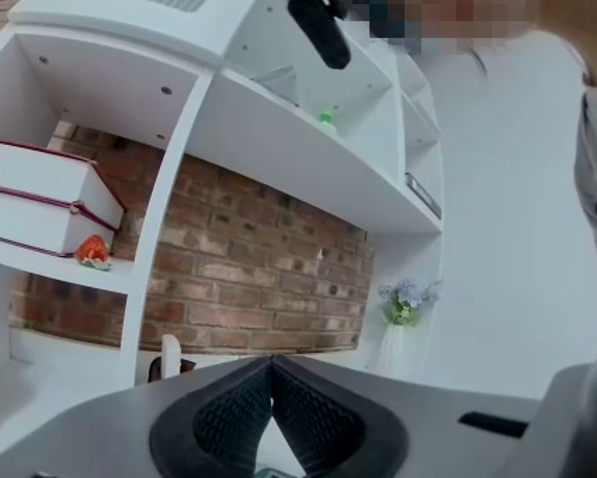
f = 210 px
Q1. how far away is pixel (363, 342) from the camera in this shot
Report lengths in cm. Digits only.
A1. 69

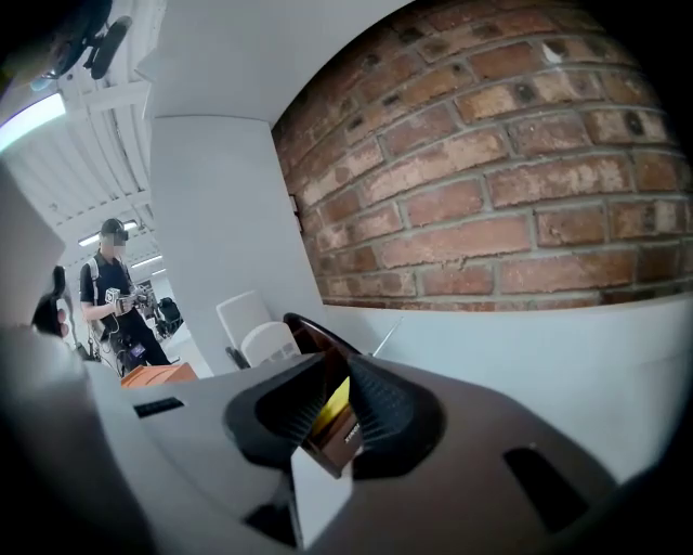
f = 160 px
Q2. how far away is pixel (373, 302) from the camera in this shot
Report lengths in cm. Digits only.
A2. 34

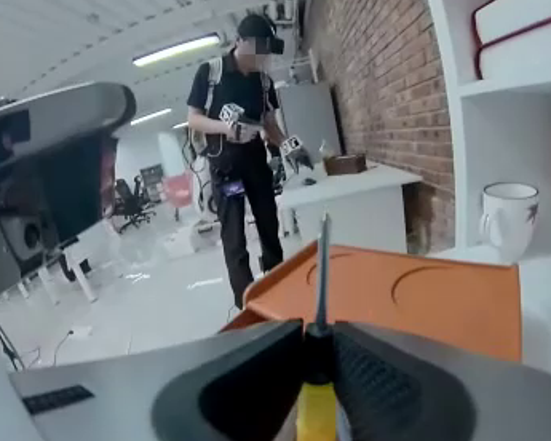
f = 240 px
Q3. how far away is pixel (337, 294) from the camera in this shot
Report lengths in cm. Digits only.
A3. 23

